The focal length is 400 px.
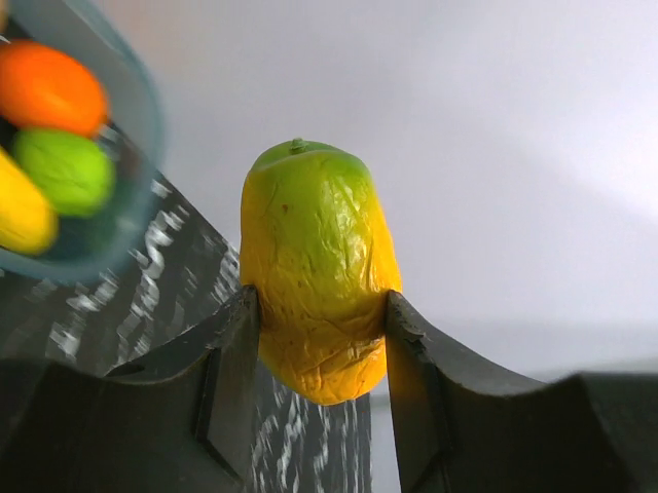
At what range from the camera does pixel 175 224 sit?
19.51 inches

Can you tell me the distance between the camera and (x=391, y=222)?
1.783ft

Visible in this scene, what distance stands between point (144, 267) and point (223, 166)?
15.0 cm

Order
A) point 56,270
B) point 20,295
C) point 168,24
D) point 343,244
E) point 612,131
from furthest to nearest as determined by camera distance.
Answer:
1. point 612,131
2. point 168,24
3. point 20,295
4. point 56,270
5. point 343,244

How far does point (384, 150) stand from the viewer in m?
0.456

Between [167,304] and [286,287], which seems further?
[167,304]

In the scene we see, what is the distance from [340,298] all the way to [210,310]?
1.381 feet

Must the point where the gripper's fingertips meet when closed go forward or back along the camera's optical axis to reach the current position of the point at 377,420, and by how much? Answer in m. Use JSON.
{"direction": "back", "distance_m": 0.089}

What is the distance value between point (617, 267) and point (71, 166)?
67.1cm

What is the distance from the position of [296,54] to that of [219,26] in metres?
0.074

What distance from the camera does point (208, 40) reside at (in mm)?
374

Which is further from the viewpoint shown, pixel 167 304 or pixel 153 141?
pixel 167 304

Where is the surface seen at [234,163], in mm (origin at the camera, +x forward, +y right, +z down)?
(483, -115, -104)

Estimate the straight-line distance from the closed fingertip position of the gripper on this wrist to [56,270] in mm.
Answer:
218

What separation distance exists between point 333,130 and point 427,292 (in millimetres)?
340

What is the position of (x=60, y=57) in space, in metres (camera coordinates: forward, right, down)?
(0.339, -0.231, -0.165)

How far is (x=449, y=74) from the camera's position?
0.384 metres

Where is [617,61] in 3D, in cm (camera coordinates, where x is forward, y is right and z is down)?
(35.0, 25.3, -16.7)

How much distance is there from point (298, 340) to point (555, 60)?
368 millimetres

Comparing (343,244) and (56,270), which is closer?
(343,244)

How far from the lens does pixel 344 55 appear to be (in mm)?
376

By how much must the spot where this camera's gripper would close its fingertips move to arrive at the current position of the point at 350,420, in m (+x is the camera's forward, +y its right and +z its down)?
(0.693, 0.043, 0.340)

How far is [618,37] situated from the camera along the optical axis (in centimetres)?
33.4

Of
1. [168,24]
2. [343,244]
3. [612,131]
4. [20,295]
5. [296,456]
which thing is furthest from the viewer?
[296,456]

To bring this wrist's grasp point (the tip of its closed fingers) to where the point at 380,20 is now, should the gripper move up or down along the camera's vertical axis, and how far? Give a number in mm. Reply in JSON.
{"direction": "up", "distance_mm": 223}

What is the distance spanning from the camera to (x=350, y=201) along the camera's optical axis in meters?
0.134

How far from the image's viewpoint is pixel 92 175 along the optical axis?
325 millimetres
